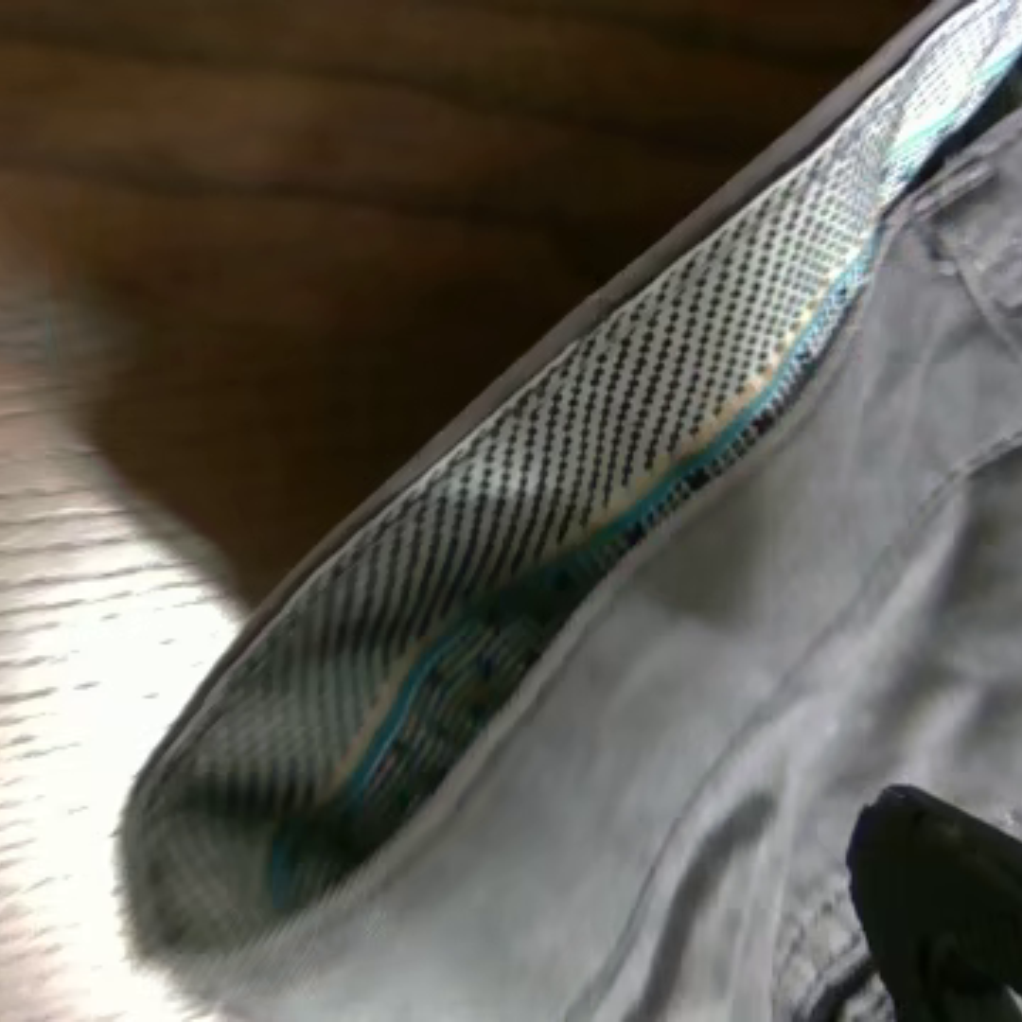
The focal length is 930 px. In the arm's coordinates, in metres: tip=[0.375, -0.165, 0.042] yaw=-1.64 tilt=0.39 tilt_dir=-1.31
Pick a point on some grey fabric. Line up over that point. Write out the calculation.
Grey fabric: pixel (972, 606)
Spot straight below the gripper: (293, 630)
Gap right in the image ≈ 0.113 m
Gap up in the image ≈ -0.003 m
Image right, in the arm's axes = (cos(yaw), sin(yaw)) = (cos(-1.64), sin(-1.64)) = (-0.069, -0.998)
Image up, in the arm's axes = (-sin(yaw), cos(yaw)) = (0.998, -0.069)
Move = gap right * image right + gap up * image up = 0.113 * (-0.069, -0.998) + (-0.003) * (0.998, -0.069) = (-0.011, -0.113) m
Target = tip + move = (0.375, -0.165) + (-0.011, -0.113) = (0.364, -0.278) m
Distance to move = sqrt((-0.011)^2 + (-0.113)^2) = 0.114 m
Lined up already (within 0.02 m)? 0.114 >= 0.02, so no
